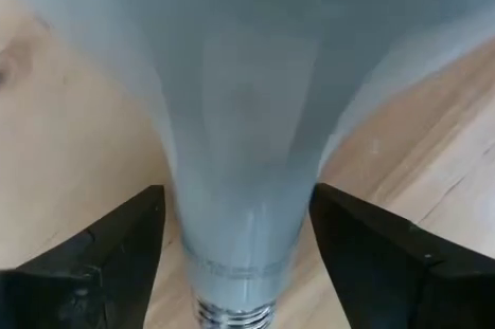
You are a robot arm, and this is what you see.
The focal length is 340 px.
(1) In the robot's wrist image, does the tool tip move up or down to aim at the lightbulb?
Solution: up
(2) How far is the lightbulb from me, looking through this camera in inches? Roughly is fine. Say it as you would aloud.
Solution: three inches
